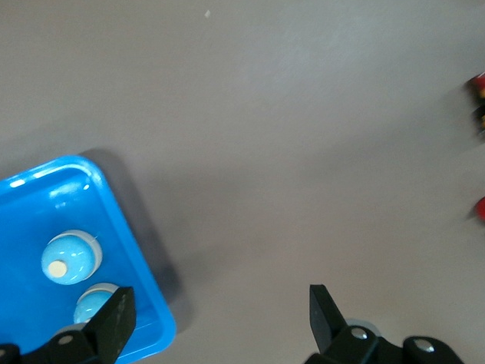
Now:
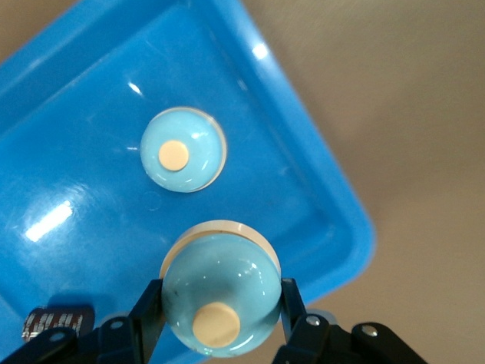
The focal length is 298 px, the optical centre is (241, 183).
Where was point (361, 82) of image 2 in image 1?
[189, 234]
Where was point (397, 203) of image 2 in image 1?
[205, 306]
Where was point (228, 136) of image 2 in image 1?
[103, 250]
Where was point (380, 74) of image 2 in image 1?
[200, 232]
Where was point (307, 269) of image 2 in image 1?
[137, 339]
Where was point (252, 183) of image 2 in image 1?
[114, 280]
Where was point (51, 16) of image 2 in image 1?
[2, 160]
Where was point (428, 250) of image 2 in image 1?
[222, 337]
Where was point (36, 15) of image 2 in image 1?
out of view
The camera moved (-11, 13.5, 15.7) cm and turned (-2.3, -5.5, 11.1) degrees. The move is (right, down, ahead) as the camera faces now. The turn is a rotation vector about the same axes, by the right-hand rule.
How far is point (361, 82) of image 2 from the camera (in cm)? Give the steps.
Same point in image 1: (189, 234)
Lens distortion: small
Corrected for the turn = (189, 234) rotated by (2.3, 5.5, -11.1) degrees = (228, 228)
Disparity in y = 228 - 82 = 146 px
Pixels from centre = 228 - 183 = 45 px
Depth = (focal length * move down - pixels from centre * move ahead) / disparity = (298 * 13.5 - 45 * 15.7) / 146 = (4023 - 706.5) / 146 = 3316.5 / 146 = 22.7 cm
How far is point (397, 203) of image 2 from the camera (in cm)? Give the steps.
Same point in image 1: (205, 306)
Lens distortion: small
Corrected for the turn = (205, 306) rotated by (2.3, 5.5, -11.1) degrees = (257, 294)
Disparity in x = 257 - 397 = -140 px
Pixels from centre = 257 - 241 = 16 px
Depth = (focal length * move right - pixels from centre * move ahead) / disparity = (298 * (-11) - 16 * 15.7) / (-140) = (-3278 - 251.2) / (-140) = -3529.2 / (-140) = 25.2 cm
